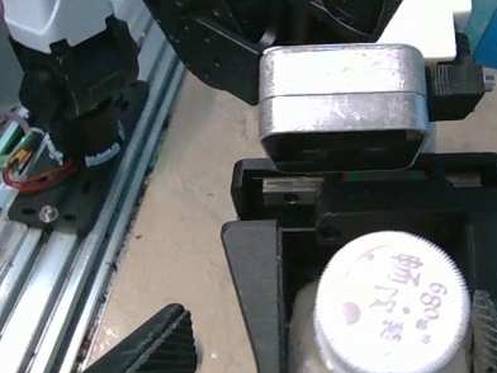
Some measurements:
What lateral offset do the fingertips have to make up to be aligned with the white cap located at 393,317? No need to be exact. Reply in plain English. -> To line the gripper up with the white cap located at 393,317, it needs to move 1 cm to the right.
